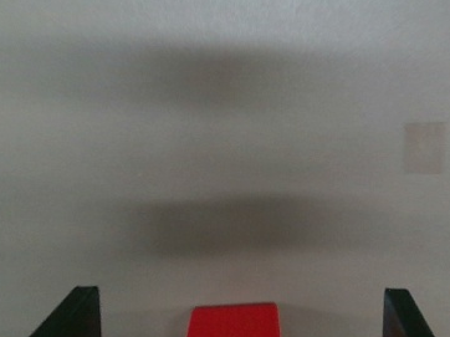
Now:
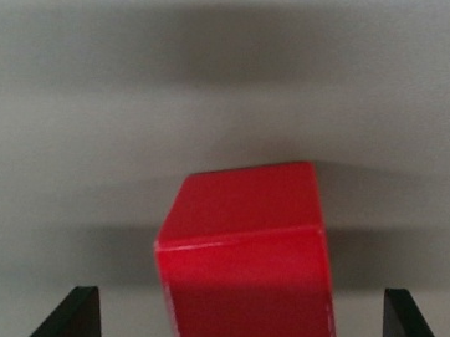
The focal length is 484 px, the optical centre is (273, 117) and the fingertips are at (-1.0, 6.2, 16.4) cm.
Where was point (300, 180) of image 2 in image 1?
[267, 319]
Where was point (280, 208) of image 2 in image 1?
out of view
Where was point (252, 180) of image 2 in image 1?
[237, 318]
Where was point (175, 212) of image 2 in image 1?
out of view
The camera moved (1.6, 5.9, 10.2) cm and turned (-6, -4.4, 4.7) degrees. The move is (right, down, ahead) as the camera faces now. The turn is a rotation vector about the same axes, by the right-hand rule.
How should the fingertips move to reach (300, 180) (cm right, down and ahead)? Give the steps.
In image 1: (267, 319)
Lens distortion: small
Corrected for the turn = (267, 319) rotated by (6, 4.4, -4.7) degrees = (318, 261)
Parallax in y = 261 - 180 = 81 px
Pixels from centre = 261 - 117 = 144 px
Depth = (focal length × move down - pixels from centre × move ahead) / parallax = (484 × 5.9 - 144 × 10.2) / 81 = (2855.6 - 1468.8) / 81 = 1386.8 / 81 = 17.1 cm
Right of the camera = (x - centre x) × depth / focal length = (300 - 273) × 17.1 / 484 = 1.0 cm
Down from the camera = (y - centre y) × depth / focal length = (180 - 117) × 17.1 / 484 = 2.2 cm
Offset = (right, down, depth) - fingertips = (1.0, 2.2, 17.1) - (-1.0, 6.2, 16.4) = (2.0, -4.0, 0.7) cm
Is that point where the fingertips would close? no
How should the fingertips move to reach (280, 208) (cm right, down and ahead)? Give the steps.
In image 1: out of view, so can't triangulate
Depth by eye ≈ 14.8 cm
Right of the camera = (x - centre x) × depth / focal length = (280 - 273) × 14.8 / 484 = 0.2 cm
Down from the camera = (y - centre y) × depth / focal length = (208 - 117) × 14.8 / 484 = 2.8 cm
Offset = (right, down, depth) - fingertips = (0.2, 2.8, 14.8) - (-1.0, 6.2, 16.4) = (1.2, -3.4, -1.6) cm
Is that point where the fingertips would close? no
